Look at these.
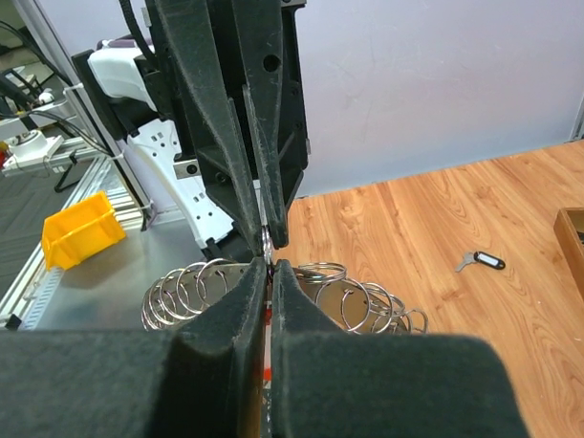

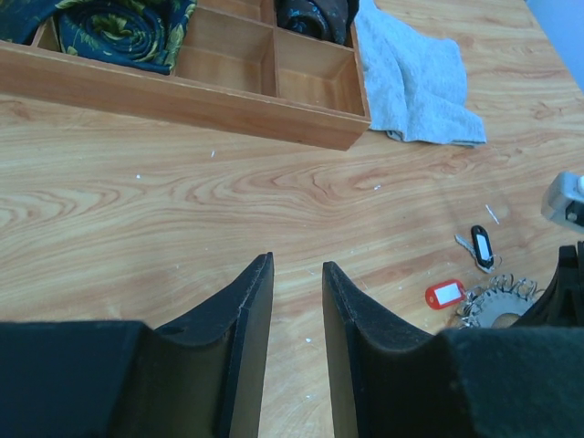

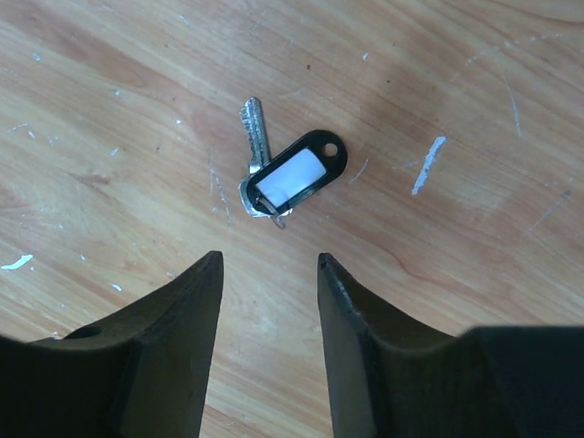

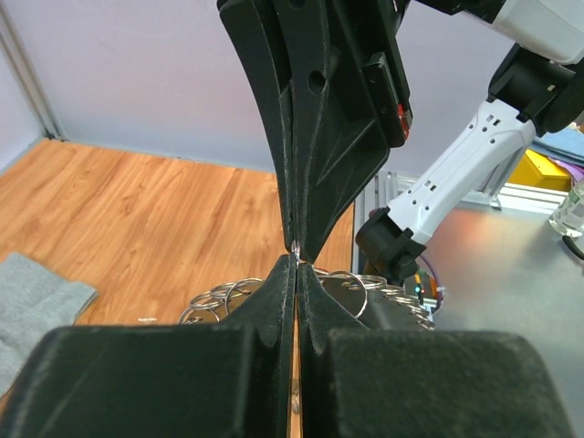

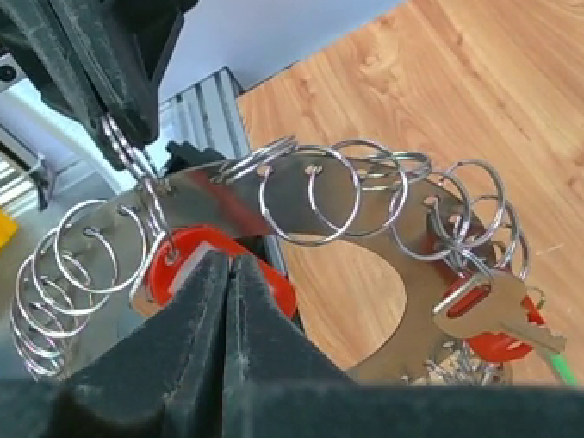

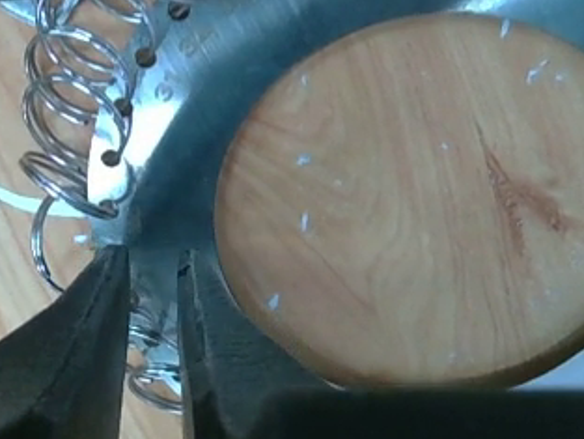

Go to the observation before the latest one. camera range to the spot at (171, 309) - 11 centimetres
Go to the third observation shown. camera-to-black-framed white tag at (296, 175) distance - 16 centimetres
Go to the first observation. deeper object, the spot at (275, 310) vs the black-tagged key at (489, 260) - The black-tagged key at (489, 260)
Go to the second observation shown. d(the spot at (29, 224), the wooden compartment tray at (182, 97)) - 14 centimetres
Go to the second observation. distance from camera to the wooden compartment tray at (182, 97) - 28 centimetres
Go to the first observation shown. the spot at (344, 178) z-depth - 89 centimetres
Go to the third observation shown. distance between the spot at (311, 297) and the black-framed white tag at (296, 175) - 7 centimetres
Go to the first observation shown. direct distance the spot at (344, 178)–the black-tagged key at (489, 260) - 38 centimetres
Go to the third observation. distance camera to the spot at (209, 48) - 15 centimetres
